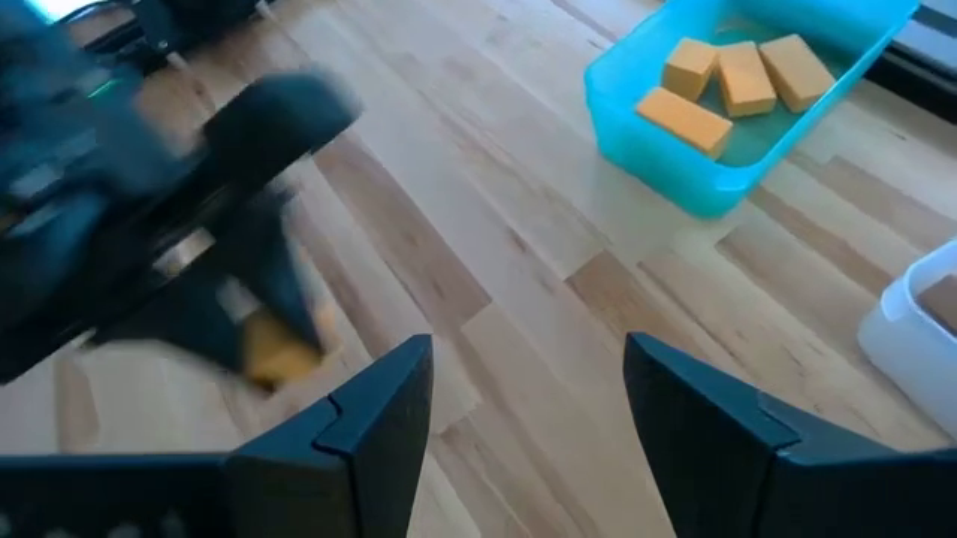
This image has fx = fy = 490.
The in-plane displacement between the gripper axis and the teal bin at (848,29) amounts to 248 millimetres right and 97 millimetres up.
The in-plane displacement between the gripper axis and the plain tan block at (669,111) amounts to 114 millimetres right and 41 millimetres up.
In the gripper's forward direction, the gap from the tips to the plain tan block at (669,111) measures 257 millimetres.
